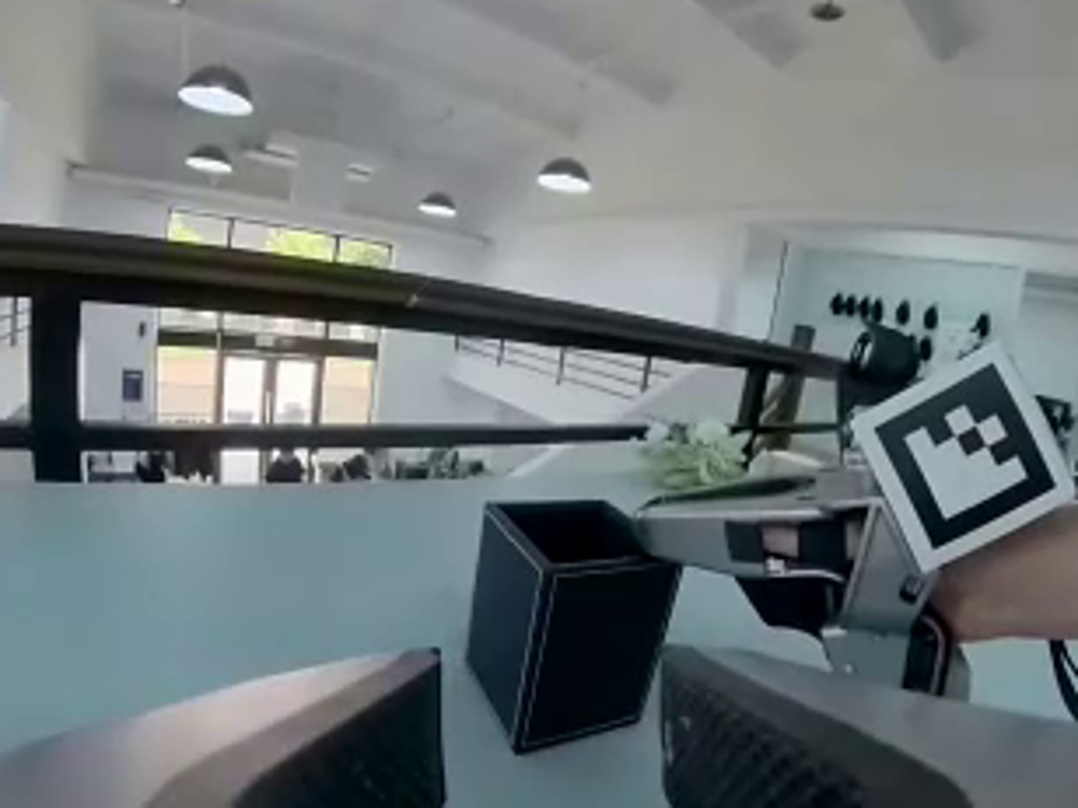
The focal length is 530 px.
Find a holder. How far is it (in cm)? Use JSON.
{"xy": [572, 624], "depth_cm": 26.1}
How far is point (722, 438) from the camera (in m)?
0.837
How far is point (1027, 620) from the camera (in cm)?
17.8
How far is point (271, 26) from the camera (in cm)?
403.2
